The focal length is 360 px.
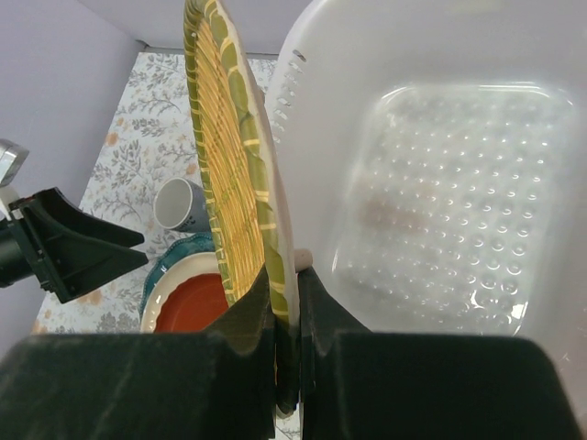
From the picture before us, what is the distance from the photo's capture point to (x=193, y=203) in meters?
0.445

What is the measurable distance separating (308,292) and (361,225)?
1.057 feet

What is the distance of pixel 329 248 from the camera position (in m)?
0.423

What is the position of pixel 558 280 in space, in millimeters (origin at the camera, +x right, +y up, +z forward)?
(234, -50, 316)

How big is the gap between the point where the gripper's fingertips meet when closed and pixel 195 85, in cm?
11.9

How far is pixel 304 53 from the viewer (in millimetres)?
342

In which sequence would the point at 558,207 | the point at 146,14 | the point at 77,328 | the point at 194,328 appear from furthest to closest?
the point at 77,328, the point at 146,14, the point at 194,328, the point at 558,207

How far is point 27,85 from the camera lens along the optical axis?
636 mm

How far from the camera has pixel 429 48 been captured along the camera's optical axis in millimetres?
366

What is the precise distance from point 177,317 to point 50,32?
0.578 metres

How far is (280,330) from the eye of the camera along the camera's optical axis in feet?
0.303

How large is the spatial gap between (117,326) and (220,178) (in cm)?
49.9

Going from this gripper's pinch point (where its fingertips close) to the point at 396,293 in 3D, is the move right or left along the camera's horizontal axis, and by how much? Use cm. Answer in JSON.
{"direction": "right", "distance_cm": 11.1}

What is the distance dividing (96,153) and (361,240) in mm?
633

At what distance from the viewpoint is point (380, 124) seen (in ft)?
1.420

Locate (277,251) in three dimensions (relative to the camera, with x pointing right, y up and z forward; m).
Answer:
(-0.004, -0.007, 0.091)

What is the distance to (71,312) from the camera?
67.1 centimetres

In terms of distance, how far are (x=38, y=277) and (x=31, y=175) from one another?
45.3 cm

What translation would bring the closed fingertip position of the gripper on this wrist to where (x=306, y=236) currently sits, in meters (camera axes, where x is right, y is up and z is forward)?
(0.016, 0.005, 0.247)

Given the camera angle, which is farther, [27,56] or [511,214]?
[27,56]

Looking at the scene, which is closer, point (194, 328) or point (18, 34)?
point (194, 328)

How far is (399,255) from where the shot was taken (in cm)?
39.2

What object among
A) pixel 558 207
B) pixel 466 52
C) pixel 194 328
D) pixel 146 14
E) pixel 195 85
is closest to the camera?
pixel 195 85

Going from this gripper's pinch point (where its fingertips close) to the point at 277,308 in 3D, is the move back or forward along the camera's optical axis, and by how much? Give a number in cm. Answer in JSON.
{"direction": "back", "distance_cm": 5.6}

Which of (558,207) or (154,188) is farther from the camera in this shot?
(154,188)

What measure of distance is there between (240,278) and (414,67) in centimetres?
32.1

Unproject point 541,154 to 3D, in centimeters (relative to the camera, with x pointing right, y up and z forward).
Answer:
(23.9, 6.7, 34.4)
